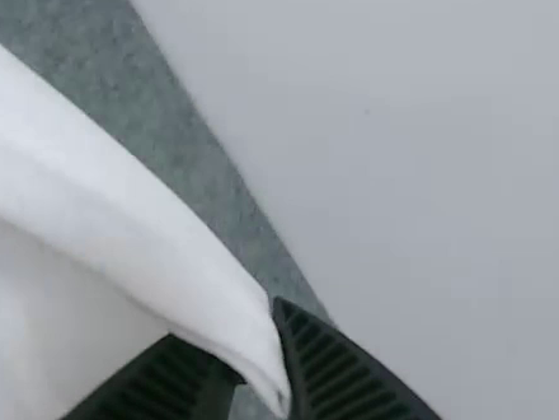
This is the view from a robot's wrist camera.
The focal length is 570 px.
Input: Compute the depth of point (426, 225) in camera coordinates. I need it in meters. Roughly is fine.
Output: 0.44 meters
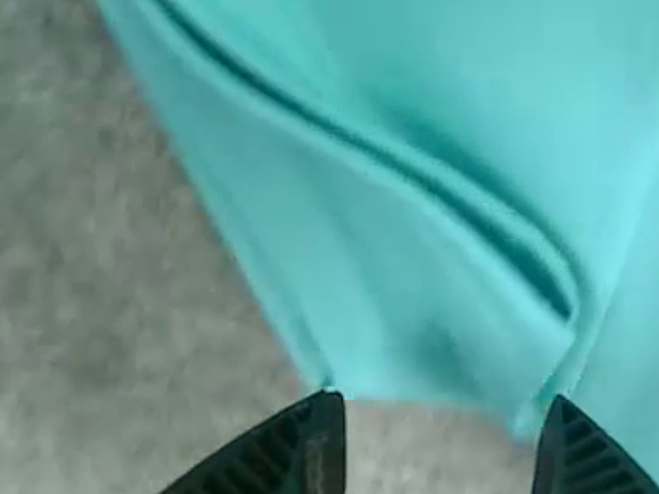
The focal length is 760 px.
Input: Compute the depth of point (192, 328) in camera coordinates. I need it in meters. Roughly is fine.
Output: 0.17 meters
